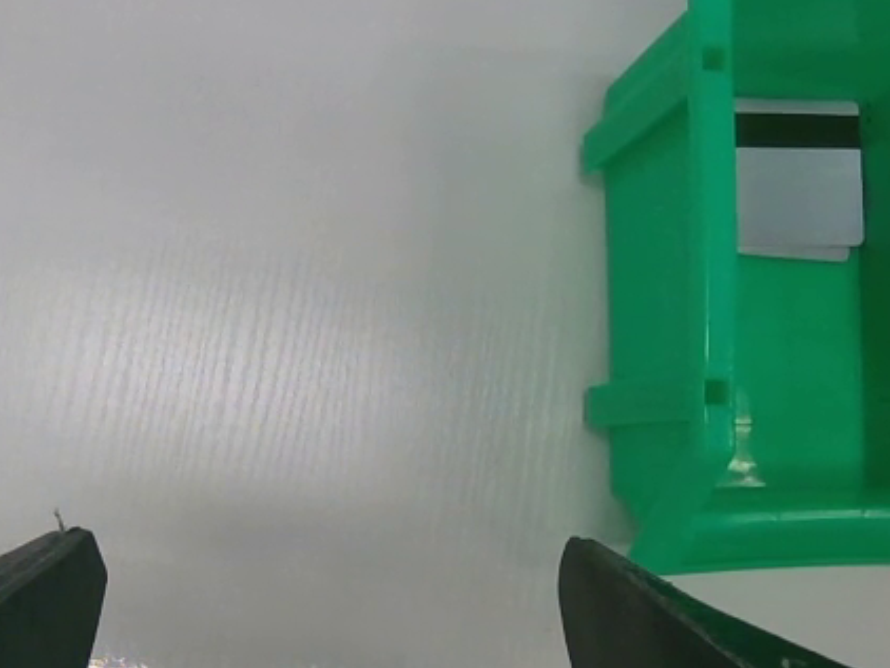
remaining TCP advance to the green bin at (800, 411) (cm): 12
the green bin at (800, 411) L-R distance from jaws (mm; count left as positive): -167
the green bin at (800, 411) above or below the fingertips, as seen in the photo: above
